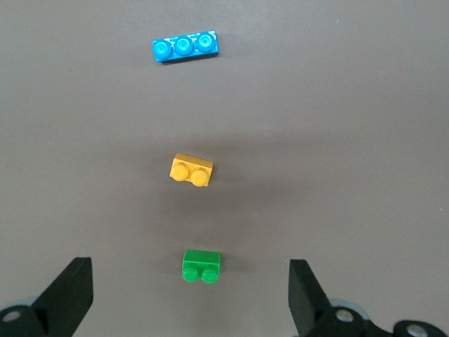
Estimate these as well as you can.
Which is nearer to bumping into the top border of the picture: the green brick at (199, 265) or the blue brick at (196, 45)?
the blue brick
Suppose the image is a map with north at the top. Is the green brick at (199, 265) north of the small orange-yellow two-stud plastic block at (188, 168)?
no
